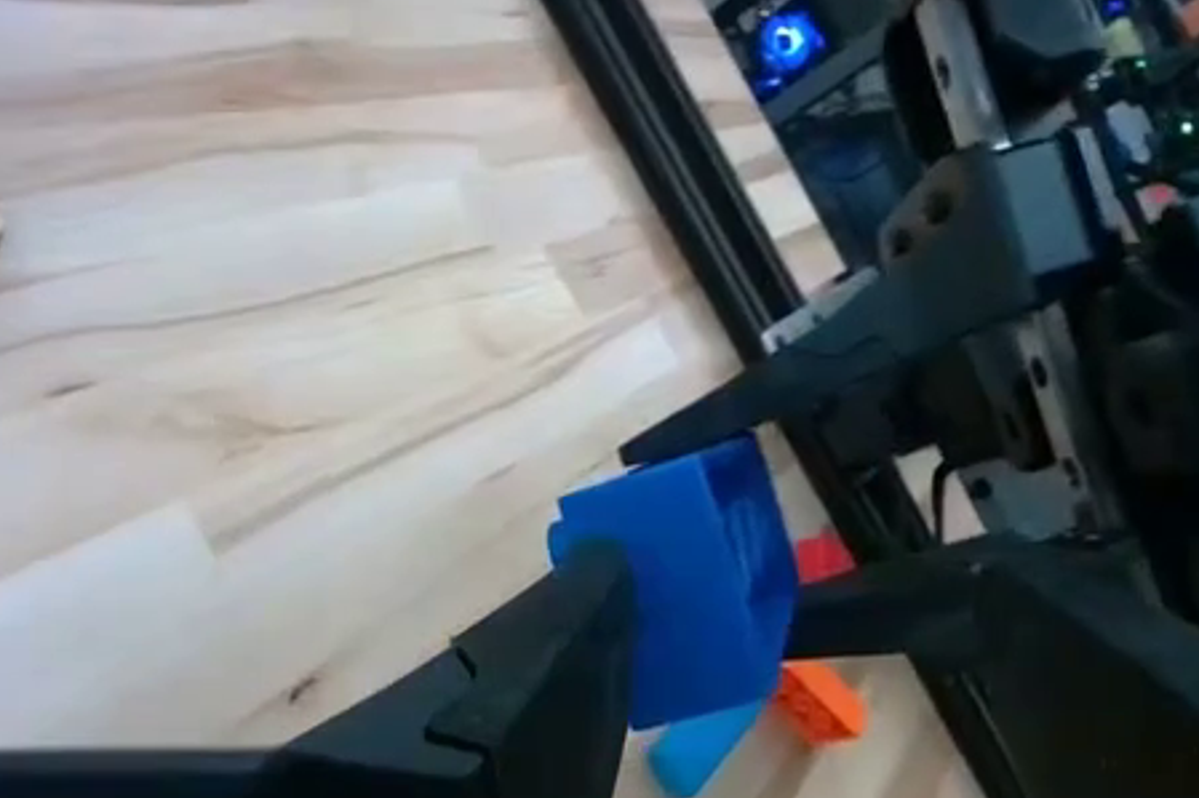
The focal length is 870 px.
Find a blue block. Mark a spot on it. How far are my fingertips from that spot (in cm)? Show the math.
Where the fingertips would meet: at (801, 579), depth ≈ 11.0 cm
Blue block: at (692, 516), depth ≈ 11.4 cm
Ahead = object depth - fingertip depth = 11.4 - 11.0 = 0.4 cm
Right of the fingertips ≈ -1.4 cm
Down from the fingertips ≈ -0.7 cm
Straight-line distance = sqrt(ahead^2 + right^2 + down^2) = sqrt(0.4^2 + (-1.4)^2 + (-0.7)^2) = 1.6 cm
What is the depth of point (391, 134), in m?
0.392
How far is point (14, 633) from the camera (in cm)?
23.3
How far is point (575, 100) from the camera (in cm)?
50.6
